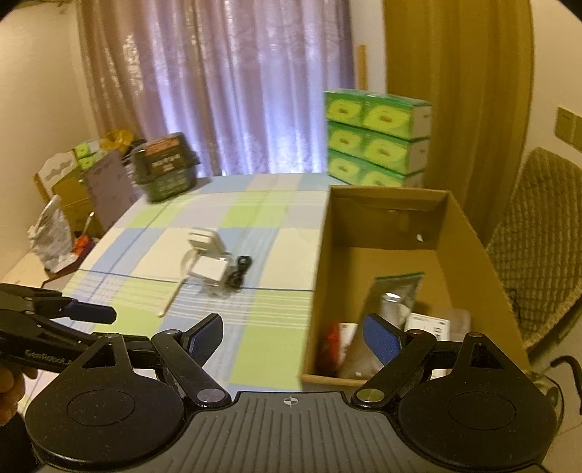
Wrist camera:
The segment joining point <124, 99> and the cardboard box at <382, 259> has a length of 184 cm.
The camera's distance to the cardboard box at <382, 259> is greater than its distance to point <251, 389> by 16 cm.
The camera sees the silver pouch at <394, 301> at a depth of 29 cm.
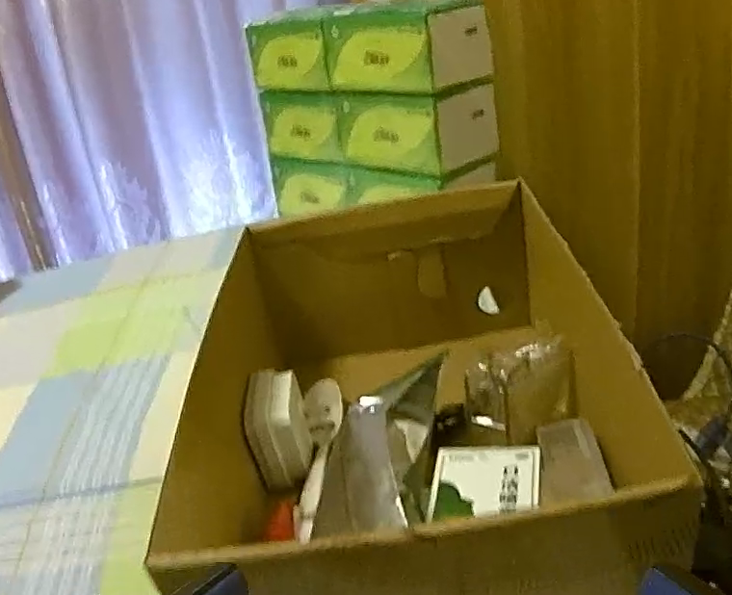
The segment joining the pale rounded case at <274, 426> and point <449, 234> has a length of 21 cm.
The camera's distance to point <449, 234> is greater than its distance to the pale rounded case at <274, 426> by 13 cm.
The camera sees point <468, 213> at a depth of 53 cm.
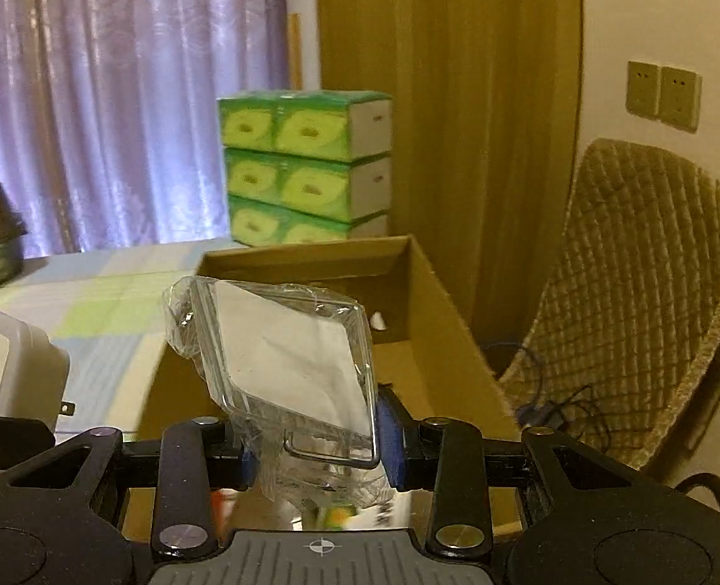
The segment joining point <285, 399> and point <206, 85> has a length of 151 cm.
The camera sees point <67, 173> at a depth of 136 cm.
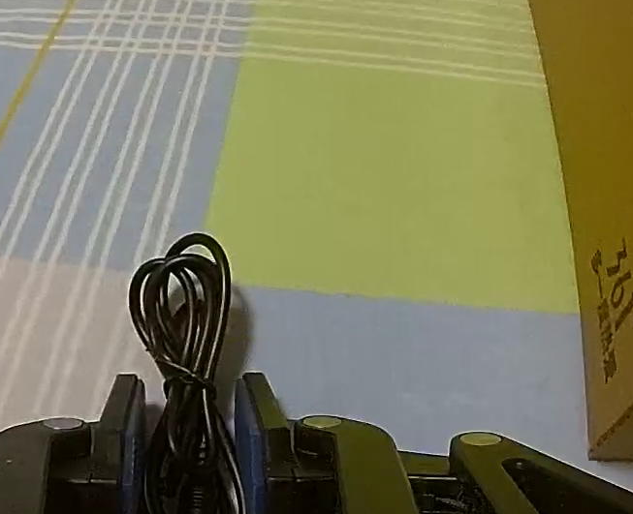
The segment joining point <121, 165> and point <392, 262> has a length of 9 cm.
The camera sees point <43, 389> at a depth of 17 cm.
